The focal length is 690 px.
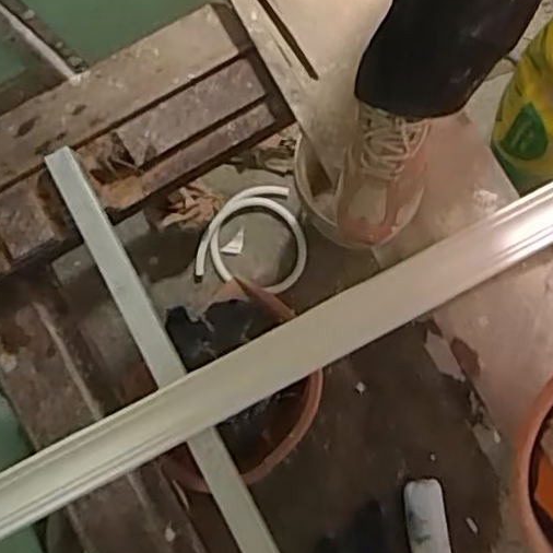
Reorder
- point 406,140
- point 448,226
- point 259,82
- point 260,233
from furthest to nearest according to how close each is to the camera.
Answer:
1. point 260,233
2. point 259,82
3. point 448,226
4. point 406,140

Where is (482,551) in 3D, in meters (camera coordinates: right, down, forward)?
(0.466, 0.615, 1.559)

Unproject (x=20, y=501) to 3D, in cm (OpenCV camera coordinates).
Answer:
(-30.2, 26.5, 89.8)

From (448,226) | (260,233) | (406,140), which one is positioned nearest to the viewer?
(406,140)

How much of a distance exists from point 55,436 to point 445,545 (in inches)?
36.69

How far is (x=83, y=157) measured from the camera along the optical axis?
0.99 m

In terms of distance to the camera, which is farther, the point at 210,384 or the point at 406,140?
the point at 210,384

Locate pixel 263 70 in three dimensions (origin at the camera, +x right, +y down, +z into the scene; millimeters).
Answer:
(-17, -298, 981)

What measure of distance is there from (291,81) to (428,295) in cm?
35.3

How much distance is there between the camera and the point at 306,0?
0.96 m

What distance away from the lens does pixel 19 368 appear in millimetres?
1024

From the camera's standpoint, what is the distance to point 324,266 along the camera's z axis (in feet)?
5.43

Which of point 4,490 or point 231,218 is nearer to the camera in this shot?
point 4,490

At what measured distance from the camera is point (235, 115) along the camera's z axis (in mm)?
985

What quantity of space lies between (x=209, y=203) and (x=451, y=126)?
844mm

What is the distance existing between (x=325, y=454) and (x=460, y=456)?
31.6 cm

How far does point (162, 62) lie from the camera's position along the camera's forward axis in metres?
1.01

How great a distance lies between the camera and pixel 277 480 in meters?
1.67

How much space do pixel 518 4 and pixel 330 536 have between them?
4.466ft

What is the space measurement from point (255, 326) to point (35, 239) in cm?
69.4

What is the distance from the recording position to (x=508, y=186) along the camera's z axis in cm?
87.7

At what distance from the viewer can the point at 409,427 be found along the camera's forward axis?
63.58 inches
